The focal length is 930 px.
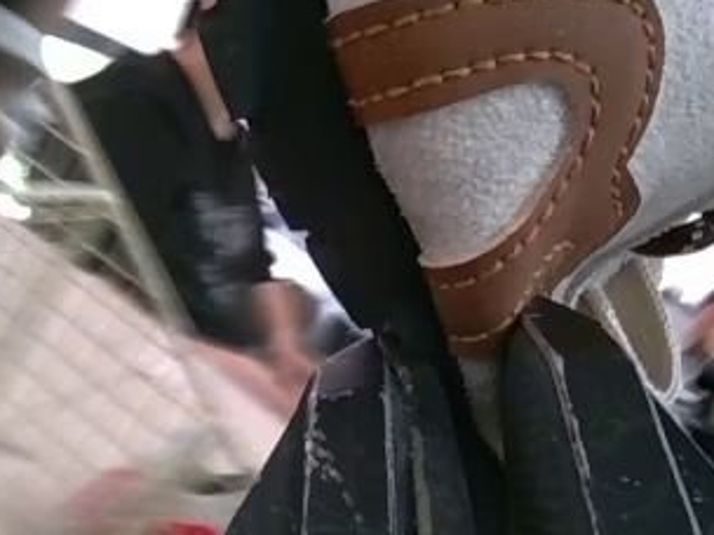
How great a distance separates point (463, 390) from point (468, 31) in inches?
1.30

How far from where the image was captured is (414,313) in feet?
0.28

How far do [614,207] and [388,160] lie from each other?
2.5 centimetres

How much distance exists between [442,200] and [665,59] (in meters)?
0.03

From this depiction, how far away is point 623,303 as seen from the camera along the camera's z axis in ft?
0.37

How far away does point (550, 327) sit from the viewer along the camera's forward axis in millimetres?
81

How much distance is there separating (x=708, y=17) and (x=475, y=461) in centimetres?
4.8

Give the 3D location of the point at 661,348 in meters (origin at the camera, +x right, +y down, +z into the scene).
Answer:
(0.040, 0.011, 0.121)

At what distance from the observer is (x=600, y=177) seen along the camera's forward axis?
3.48 inches

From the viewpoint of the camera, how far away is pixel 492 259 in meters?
0.08

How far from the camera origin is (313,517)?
0.07m

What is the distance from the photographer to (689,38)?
8.9 cm

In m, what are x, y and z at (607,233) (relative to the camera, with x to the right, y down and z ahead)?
(0.025, -0.003, 0.092)

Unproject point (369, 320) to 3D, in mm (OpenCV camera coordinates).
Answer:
(1, 5, 87)

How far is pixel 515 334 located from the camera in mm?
84

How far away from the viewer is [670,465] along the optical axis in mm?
67
